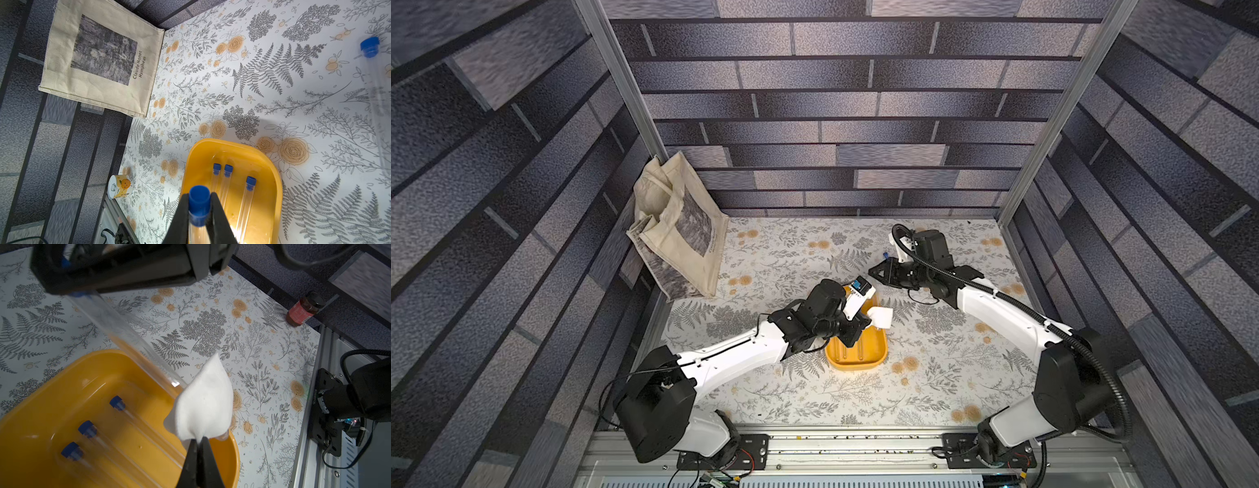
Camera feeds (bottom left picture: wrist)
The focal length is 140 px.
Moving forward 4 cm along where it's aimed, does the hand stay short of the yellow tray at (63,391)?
Yep
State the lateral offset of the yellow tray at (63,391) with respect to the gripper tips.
16.7 cm left
